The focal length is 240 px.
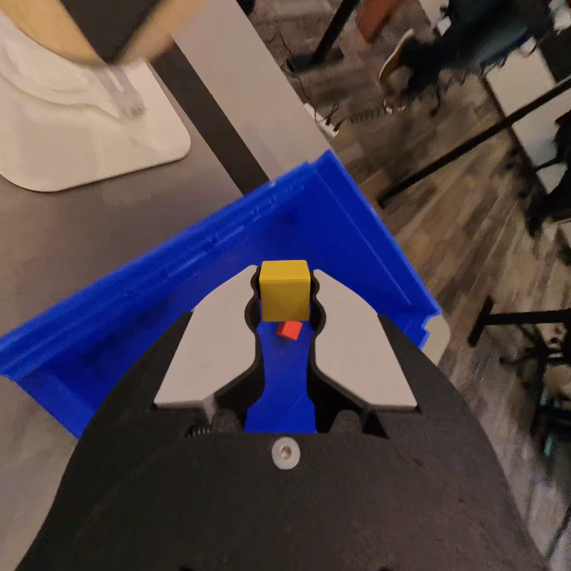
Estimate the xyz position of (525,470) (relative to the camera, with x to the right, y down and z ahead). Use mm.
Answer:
(1865, 1439, 1865)

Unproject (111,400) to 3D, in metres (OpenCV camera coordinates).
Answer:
(-0.046, 0.030, 0.064)

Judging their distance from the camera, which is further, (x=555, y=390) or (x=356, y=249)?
(x=555, y=390)

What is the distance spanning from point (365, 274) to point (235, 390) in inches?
10.15

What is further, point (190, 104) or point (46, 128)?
point (190, 104)

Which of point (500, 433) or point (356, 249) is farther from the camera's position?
point (500, 433)

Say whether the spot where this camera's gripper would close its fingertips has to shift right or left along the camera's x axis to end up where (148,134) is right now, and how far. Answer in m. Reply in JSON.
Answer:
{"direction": "left", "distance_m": 0.147}

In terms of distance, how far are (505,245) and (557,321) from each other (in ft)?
3.90

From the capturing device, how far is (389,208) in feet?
5.63

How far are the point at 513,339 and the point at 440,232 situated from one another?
4.039ft

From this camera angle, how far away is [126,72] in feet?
0.84

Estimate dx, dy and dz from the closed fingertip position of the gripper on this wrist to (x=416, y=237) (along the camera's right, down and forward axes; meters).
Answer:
(0.982, -0.350, 1.652)

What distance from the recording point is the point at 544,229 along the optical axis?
3010mm

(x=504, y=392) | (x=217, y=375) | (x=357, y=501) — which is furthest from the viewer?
(x=504, y=392)

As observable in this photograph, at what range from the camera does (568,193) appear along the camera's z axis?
2.44m

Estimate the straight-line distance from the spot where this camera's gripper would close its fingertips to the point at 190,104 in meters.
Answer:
0.28

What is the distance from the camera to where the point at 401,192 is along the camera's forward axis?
1782 mm

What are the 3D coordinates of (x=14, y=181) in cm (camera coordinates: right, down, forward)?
(-22.6, -8.6, 19.9)

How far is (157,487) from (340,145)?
6.173 feet

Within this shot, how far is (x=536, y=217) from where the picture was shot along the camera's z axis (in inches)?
109.41

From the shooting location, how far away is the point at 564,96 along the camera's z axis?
2.63m

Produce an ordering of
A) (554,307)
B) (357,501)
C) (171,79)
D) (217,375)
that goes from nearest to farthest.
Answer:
(357,501) → (217,375) → (171,79) → (554,307)

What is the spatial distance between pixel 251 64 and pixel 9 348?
1.385 feet

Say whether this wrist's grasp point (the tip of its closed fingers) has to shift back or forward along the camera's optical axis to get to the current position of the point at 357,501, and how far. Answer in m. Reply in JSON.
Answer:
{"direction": "back", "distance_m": 0.101}

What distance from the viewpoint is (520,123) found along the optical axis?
116.66 inches

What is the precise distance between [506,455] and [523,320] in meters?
1.02

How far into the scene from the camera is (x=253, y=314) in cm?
10.4
